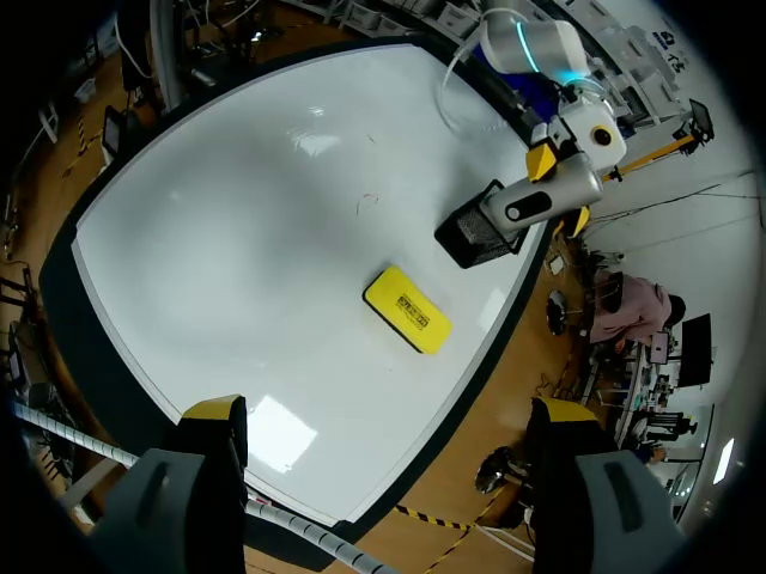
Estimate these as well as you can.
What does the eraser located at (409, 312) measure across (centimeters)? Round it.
6 cm.
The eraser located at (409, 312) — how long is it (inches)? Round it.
4 in.
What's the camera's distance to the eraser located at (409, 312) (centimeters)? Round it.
28 cm.
